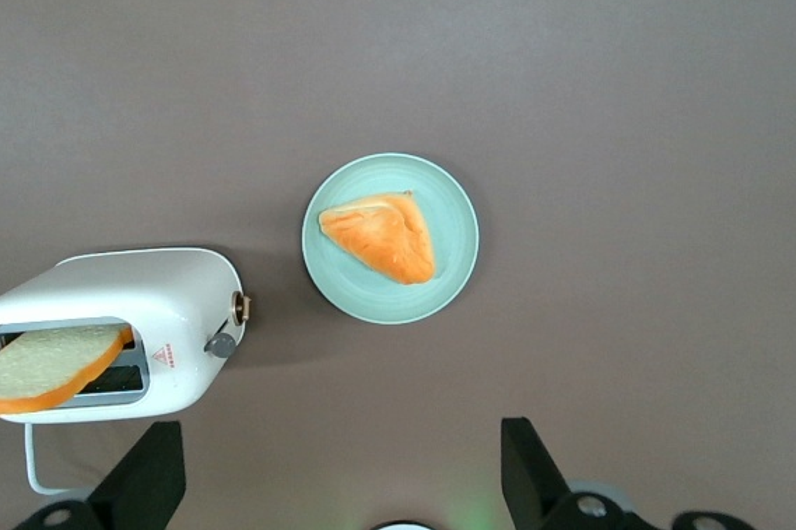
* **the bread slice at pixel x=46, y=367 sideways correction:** 27.6 cm to the left
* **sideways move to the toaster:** 17.9 cm to the left
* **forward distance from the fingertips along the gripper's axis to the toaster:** 34.3 cm
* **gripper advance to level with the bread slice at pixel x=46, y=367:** 28.7 cm
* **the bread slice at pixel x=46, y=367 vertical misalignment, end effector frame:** 10.2 cm down
